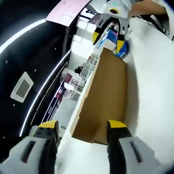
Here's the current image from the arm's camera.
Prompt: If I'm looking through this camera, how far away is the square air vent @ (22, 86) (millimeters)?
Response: Roughly 1850 mm.

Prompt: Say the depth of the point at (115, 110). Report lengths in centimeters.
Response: Somewhere near 16.6 cm.

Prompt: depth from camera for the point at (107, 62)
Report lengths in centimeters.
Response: Around 21.9 cm.

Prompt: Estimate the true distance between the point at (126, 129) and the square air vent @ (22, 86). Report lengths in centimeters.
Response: About 280.6 cm, straight-line.

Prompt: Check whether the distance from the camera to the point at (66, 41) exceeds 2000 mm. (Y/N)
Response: Y.

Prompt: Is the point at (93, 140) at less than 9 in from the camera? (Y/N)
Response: Y.

